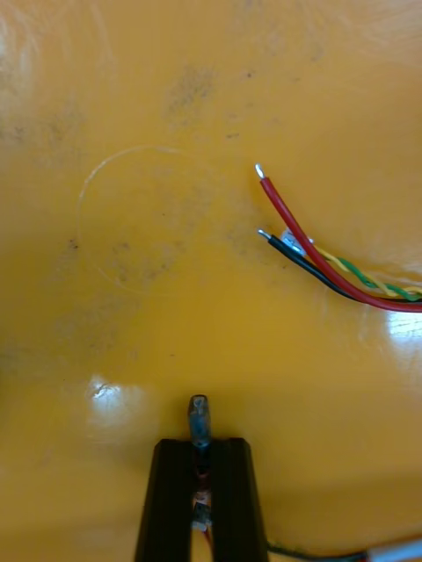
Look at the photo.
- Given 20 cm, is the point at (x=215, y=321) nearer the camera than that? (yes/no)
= yes
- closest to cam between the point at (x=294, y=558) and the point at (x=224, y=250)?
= point at (x=224, y=250)
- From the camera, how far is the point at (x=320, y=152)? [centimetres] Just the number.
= 6.6
